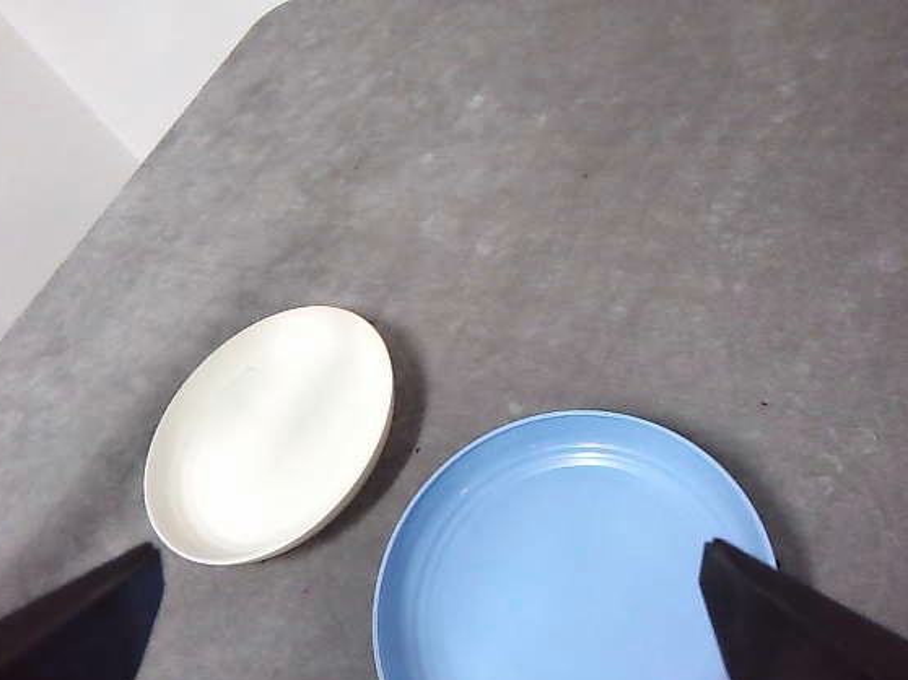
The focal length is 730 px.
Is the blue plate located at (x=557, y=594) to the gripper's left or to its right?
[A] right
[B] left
[A] right
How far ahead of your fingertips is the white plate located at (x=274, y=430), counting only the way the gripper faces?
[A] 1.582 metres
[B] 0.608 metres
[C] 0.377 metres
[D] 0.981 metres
[C] 0.377 metres
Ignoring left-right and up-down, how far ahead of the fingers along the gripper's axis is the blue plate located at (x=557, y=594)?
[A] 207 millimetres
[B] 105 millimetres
[A] 207 millimetres
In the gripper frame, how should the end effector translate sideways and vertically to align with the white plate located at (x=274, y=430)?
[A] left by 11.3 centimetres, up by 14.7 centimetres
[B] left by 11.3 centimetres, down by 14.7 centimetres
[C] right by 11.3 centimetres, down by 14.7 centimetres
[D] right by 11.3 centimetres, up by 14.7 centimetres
[B] left by 11.3 centimetres, down by 14.7 centimetres
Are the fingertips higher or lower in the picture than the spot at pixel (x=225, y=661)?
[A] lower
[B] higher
[B] higher
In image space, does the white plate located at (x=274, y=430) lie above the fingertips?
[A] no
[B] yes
[B] yes
